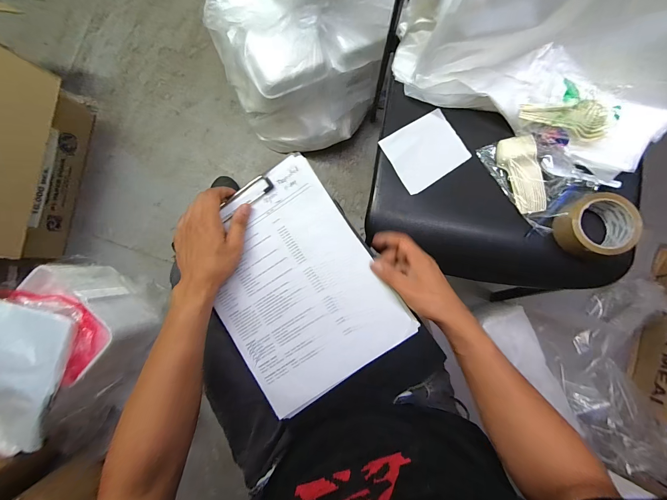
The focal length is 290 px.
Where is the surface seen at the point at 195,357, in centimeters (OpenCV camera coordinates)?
(-17.1, 13.4, 35.7)

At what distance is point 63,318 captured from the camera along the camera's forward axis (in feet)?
2.397

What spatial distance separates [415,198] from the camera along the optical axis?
0.523m

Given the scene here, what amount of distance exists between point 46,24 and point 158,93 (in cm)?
48.8

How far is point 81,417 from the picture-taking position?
0.798 metres

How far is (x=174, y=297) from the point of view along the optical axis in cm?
36.0

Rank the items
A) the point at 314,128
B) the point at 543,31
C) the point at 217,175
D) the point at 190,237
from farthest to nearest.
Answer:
the point at 217,175 > the point at 314,128 > the point at 543,31 > the point at 190,237

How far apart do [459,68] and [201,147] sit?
844mm

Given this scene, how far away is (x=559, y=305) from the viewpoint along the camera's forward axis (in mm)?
923

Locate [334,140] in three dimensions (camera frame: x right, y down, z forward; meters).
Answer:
(0.002, -0.335, 0.877)

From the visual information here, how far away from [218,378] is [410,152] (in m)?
0.504

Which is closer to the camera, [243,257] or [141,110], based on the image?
[243,257]

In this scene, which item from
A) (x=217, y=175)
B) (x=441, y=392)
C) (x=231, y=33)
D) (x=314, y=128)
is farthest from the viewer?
(x=217, y=175)

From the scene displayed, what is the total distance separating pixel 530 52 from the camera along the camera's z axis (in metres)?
0.510

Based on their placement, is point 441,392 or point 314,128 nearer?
point 441,392

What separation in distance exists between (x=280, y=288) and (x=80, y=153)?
41.70 inches

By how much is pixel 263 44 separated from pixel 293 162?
1.328 feet

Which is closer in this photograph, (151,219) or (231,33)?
(231,33)

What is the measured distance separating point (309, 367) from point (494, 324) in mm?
663

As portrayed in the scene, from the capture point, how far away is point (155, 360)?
1.097ft

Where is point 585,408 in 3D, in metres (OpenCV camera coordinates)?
(0.693, 0.437, 0.794)

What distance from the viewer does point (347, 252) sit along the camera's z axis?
0.389m

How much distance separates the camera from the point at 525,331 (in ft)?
2.636
